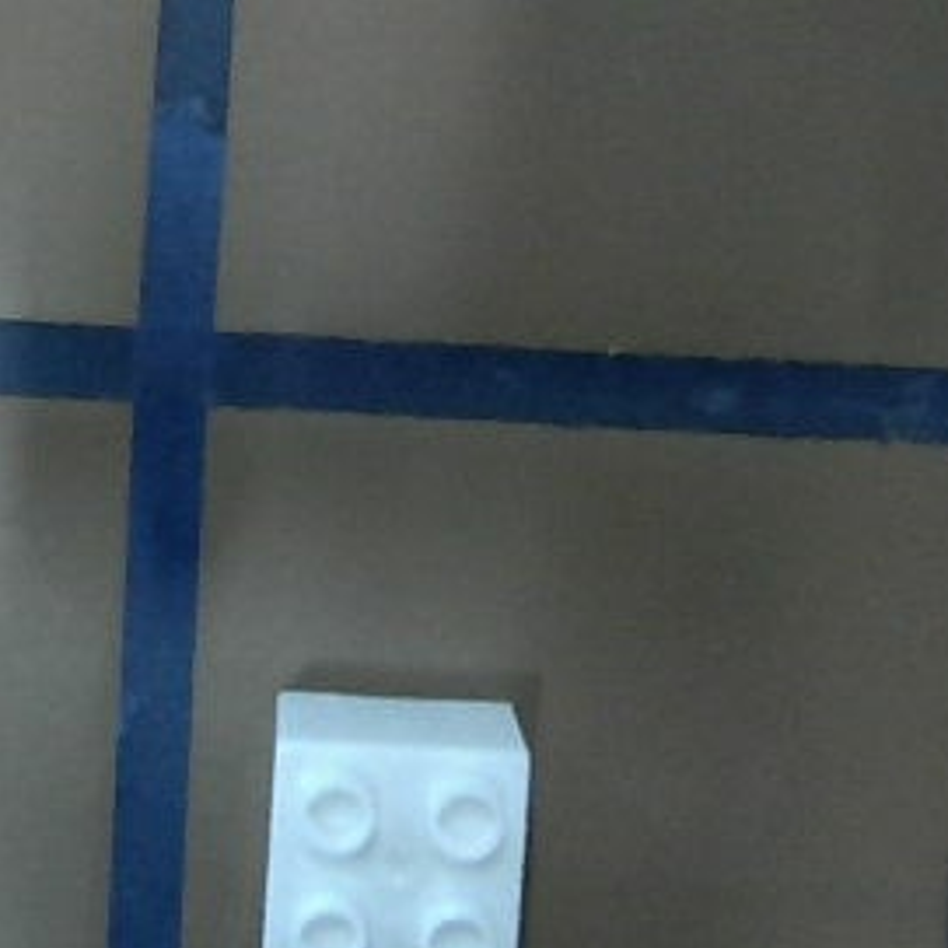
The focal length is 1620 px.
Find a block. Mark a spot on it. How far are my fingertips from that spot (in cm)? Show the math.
Where the fingertips would meet: pixel (463, 863), depth ≈ 16.0 cm
Block: pixel (404, 799), depth ≈ 18.3 cm
Forward = object depth - fingertip depth = 18.3 - 16.0 = 2.3 cm
Right of the fingertips ≈ -0.5 cm
Down from the fingertips ≈ 0.1 cm
Straight-line distance = √(forward² + right² + down²) = √(2.3² + (-0.5)² + 0.1²) = 2.4 cm
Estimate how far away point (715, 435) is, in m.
0.194
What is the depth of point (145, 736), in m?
0.196
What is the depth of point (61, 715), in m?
0.196
